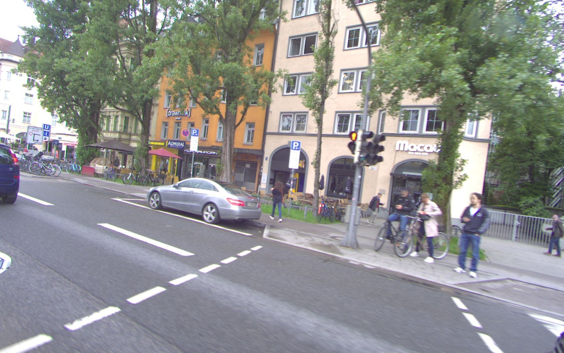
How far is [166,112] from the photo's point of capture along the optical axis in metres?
31.4

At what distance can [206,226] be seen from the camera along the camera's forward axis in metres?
8.76

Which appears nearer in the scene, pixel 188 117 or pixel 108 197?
pixel 108 197

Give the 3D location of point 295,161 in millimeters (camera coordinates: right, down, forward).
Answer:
(556, -965, 12942)

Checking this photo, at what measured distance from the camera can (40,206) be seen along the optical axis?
26.9 feet

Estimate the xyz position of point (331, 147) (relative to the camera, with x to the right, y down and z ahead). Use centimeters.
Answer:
(354, -260, 2121)

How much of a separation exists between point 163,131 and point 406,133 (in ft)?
82.4

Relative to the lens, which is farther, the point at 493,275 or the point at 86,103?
the point at 86,103

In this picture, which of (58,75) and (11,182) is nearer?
(11,182)

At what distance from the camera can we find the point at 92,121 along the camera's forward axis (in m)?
25.1

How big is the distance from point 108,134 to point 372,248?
36.3 meters

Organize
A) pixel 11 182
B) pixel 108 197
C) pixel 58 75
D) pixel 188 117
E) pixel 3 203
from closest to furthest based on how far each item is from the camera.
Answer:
pixel 11 182 → pixel 3 203 → pixel 108 197 → pixel 58 75 → pixel 188 117

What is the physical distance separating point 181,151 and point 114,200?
61.3 feet

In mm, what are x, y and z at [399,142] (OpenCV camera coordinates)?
(7131, -2463, 17769)

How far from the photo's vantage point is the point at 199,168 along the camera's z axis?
92.6ft

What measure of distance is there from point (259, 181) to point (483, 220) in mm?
19069

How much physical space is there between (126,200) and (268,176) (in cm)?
1310

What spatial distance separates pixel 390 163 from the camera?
18.0 m

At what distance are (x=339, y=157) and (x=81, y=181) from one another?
55.3 feet

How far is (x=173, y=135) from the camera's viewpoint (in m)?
30.7

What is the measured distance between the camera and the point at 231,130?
54.8 ft

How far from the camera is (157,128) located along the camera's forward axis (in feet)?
105

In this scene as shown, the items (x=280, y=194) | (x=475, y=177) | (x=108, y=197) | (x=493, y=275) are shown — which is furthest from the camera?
(x=475, y=177)
